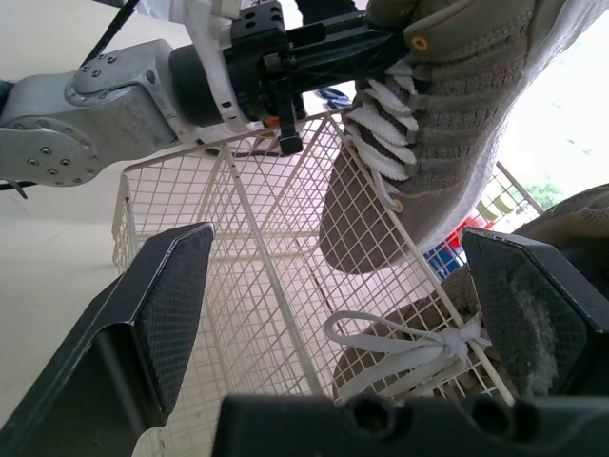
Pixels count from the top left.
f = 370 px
[INFO] foreground pick, the spot at (111, 145) vs the spot at (11, 256): the spot at (111, 145)
[INFO] the spot at (394, 115) vs the spot at (516, 258) farther: the spot at (394, 115)
[INFO] the spot at (11, 256) → the spot at (107, 135) length: 16.6 cm
[INFO] measured depth of the spot at (151, 47): 19.4 cm
[INFO] d(the spot at (151, 47), the spot at (111, 145)): 5.8 cm
[INFO] the spot at (107, 135) observed depth: 20.2 cm
[INFO] estimated depth of the spot at (570, 341): 6.2 cm
